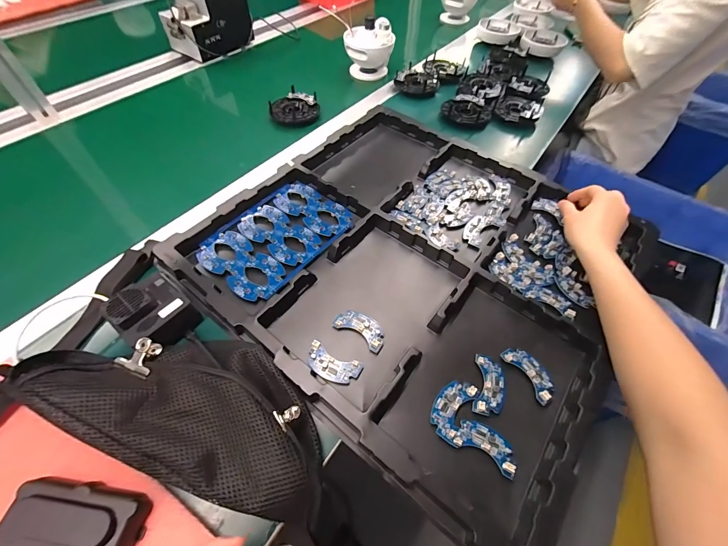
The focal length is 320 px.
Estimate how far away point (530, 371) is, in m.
0.357
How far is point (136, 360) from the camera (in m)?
0.315
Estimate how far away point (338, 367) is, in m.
0.351
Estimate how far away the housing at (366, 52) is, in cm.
75.6
